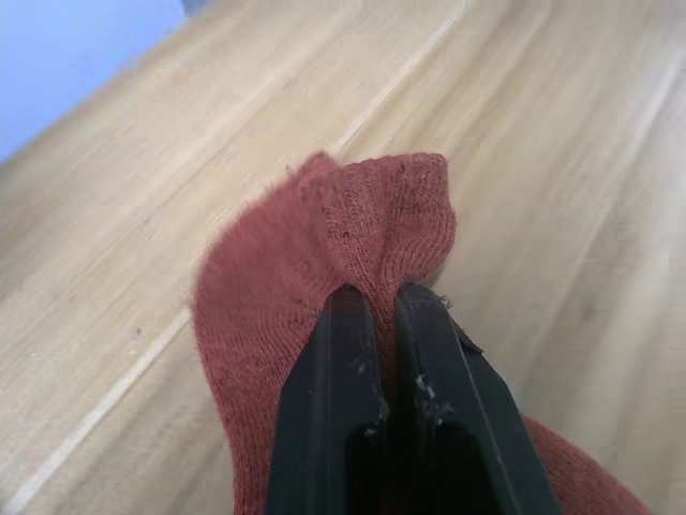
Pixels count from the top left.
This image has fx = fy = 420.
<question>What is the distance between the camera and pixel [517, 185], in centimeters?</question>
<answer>Its depth is about 12.7 cm.</answer>
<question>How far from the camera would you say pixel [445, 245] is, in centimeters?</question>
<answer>Somewhere near 10.0 cm.</answer>
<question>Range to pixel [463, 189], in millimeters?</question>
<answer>Around 129 mm.</answer>
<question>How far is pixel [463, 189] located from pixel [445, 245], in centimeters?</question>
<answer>Estimated: 3.6 cm.</answer>
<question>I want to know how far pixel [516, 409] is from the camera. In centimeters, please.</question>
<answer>Its depth is about 6.2 cm.</answer>
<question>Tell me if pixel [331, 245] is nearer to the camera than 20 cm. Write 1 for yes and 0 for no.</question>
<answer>1</answer>
